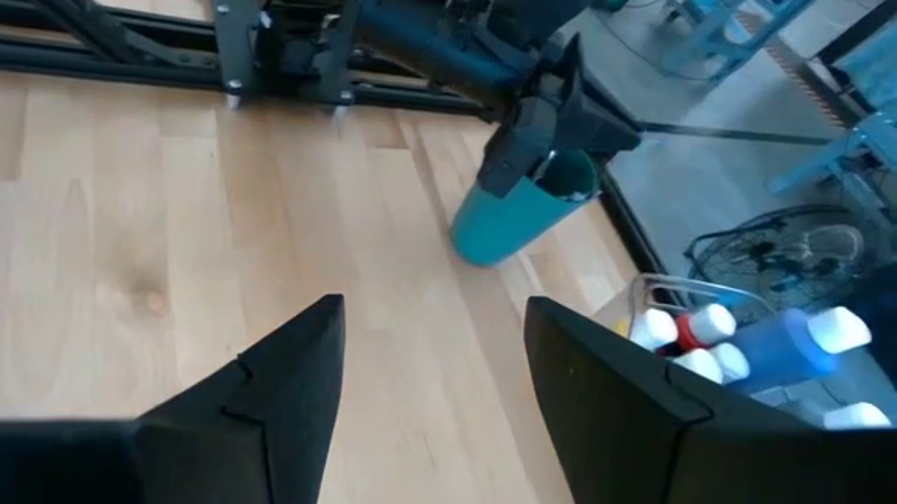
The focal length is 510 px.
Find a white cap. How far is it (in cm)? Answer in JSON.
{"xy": [839, 331], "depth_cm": 34.8}
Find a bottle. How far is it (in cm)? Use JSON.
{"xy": [791, 345], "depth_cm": 36.1}
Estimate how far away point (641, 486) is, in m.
0.066
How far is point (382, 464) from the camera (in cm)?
34.2
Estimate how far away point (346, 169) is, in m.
0.478
